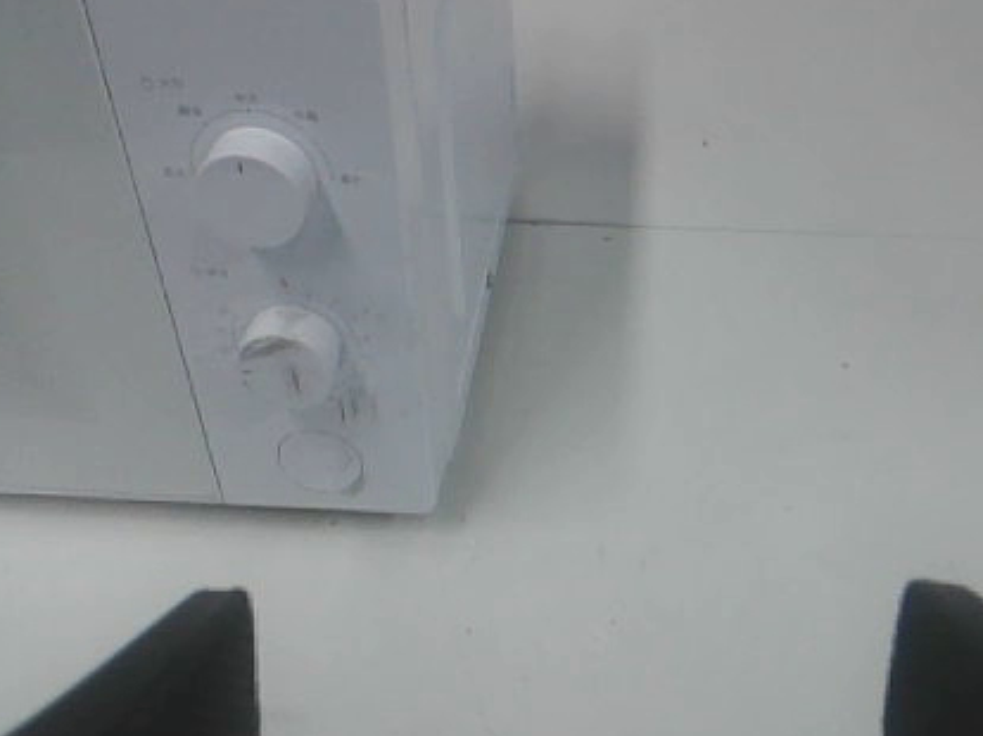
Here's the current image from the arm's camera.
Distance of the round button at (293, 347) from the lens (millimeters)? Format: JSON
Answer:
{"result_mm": 429}
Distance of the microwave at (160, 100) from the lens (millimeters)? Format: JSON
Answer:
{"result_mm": 386}
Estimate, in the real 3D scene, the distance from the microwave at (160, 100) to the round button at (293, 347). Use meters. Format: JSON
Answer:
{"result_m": 0.096}
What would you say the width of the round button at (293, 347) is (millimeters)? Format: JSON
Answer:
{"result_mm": 36}
